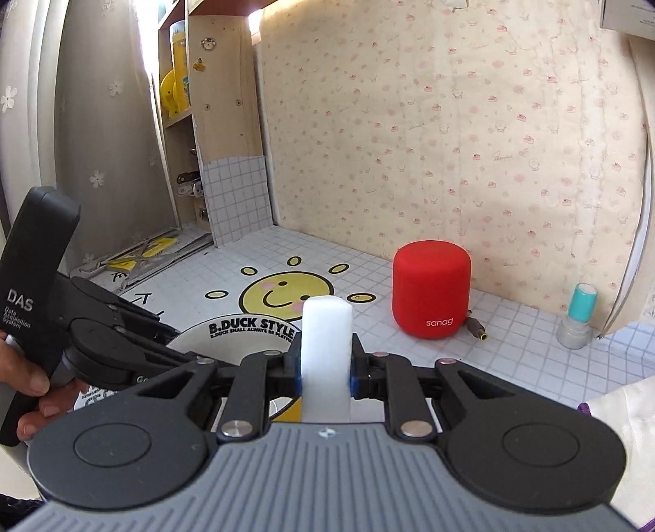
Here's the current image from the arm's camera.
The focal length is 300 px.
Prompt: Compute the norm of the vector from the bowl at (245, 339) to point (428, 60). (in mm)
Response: Estimated: 346 mm.

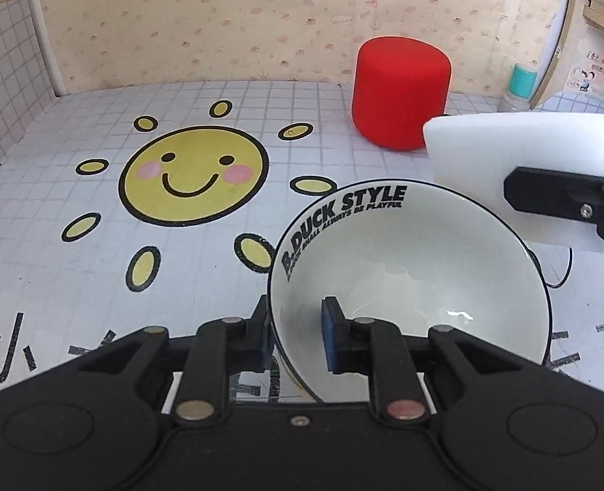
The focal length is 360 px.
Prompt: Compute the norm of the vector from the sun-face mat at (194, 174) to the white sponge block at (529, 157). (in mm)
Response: Estimated: 224 mm.

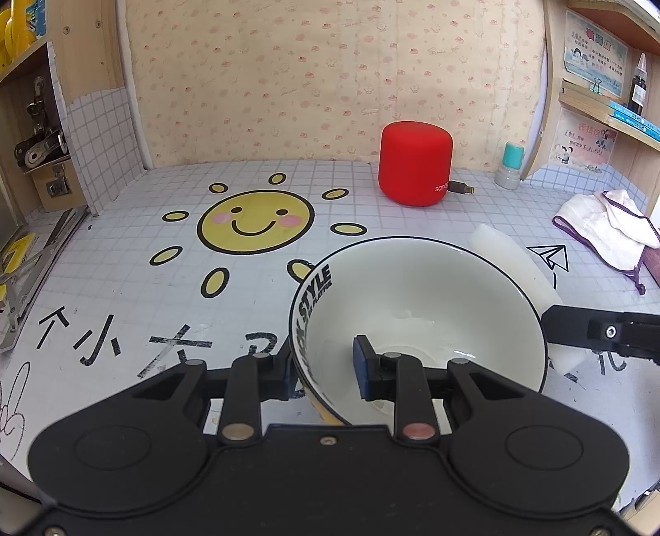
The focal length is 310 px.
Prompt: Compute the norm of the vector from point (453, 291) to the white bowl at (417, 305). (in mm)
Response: Estimated: 22 mm.

